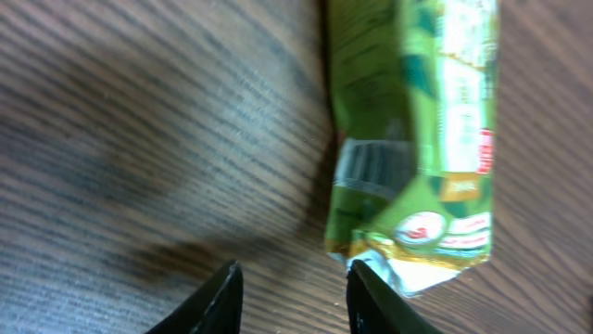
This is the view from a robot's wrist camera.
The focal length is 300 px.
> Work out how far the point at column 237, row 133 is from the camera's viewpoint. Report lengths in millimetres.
112 mm
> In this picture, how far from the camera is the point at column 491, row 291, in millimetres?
184 mm
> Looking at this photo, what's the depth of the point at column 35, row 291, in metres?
0.092 m
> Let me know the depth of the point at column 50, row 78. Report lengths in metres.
0.088 m
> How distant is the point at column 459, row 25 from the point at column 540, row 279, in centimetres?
20.5 cm
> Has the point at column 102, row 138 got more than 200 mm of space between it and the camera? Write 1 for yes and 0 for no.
0
